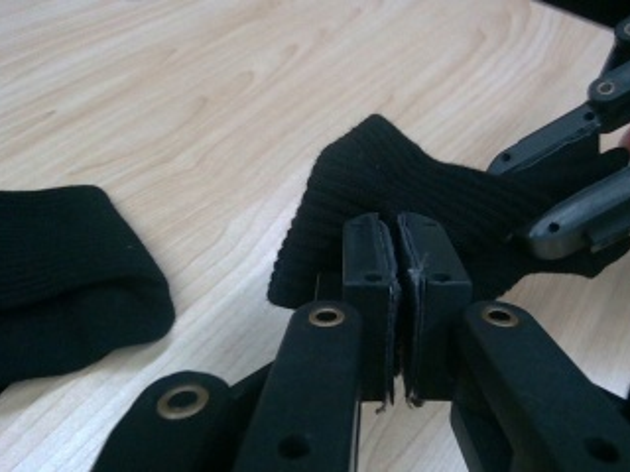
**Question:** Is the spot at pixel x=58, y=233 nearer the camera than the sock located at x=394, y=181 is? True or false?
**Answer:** False

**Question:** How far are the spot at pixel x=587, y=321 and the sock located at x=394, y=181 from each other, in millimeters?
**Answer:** My estimate is 154 mm.

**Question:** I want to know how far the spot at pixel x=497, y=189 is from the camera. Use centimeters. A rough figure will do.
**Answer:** About 13 cm.

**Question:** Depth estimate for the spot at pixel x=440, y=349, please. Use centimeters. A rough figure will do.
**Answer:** 8 cm.

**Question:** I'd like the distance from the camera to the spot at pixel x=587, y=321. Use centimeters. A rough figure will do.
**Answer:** Close to 20 cm.

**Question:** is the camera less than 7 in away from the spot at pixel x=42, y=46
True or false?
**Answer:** False

